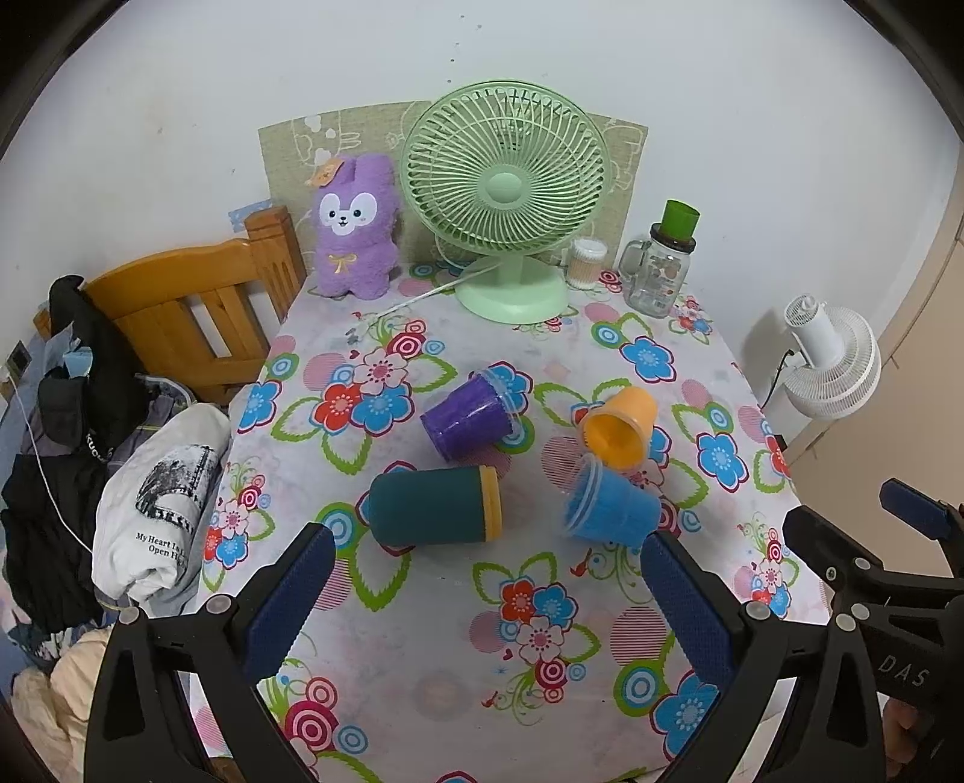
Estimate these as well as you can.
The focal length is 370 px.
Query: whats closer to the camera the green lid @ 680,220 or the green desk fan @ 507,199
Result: The green desk fan
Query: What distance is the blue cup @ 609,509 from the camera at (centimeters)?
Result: 28.4 cm
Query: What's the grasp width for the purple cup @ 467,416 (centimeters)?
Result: 7.6 cm
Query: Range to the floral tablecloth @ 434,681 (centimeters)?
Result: 24.9 cm
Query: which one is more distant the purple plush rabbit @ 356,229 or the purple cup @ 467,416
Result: The purple plush rabbit
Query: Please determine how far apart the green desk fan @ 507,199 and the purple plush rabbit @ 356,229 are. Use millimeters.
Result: 244 mm
